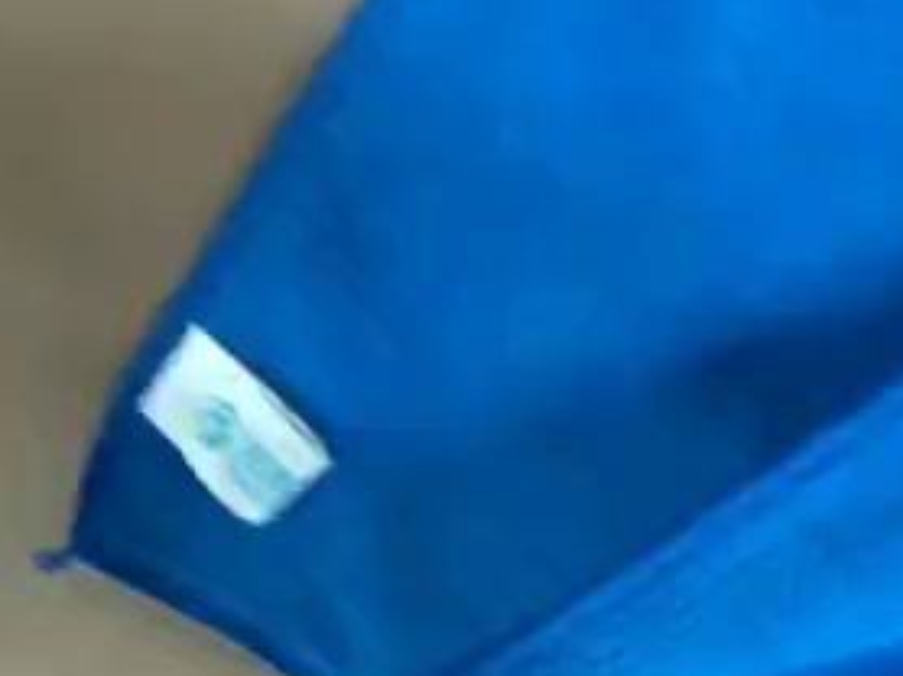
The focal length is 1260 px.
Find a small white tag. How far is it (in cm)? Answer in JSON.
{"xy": [228, 424], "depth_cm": 23.6}
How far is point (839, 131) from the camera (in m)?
0.20
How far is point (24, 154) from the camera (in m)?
0.22
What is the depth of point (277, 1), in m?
0.20
